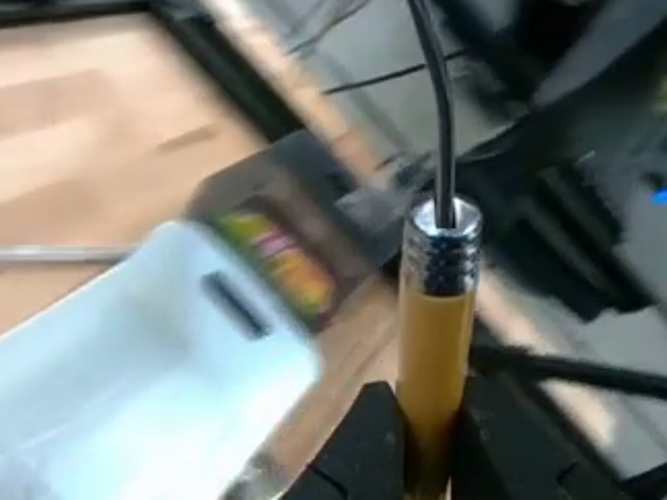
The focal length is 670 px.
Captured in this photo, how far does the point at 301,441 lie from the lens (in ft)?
1.633

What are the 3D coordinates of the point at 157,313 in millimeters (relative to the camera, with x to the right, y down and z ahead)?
(-125, 46, 475)

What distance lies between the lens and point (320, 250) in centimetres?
51.7

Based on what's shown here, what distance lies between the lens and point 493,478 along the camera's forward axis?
0.072 m

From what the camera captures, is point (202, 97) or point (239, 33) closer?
point (202, 97)

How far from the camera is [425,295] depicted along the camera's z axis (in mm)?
82

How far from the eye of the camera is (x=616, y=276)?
1091 millimetres

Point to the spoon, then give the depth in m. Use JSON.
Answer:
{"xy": [435, 307], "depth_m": 0.083}

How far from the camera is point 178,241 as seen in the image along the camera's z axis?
439 millimetres

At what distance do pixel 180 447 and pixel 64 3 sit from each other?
16.01 inches

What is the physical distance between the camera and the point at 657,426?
2.666m

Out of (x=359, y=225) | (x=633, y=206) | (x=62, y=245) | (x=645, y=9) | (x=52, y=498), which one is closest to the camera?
(x=645, y=9)

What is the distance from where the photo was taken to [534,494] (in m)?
0.066

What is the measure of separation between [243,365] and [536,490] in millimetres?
410

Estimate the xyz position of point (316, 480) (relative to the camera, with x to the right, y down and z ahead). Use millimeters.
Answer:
(-2, 25, 70)

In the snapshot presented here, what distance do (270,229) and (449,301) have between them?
410 millimetres

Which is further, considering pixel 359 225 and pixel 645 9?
pixel 359 225

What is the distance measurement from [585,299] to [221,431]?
881mm
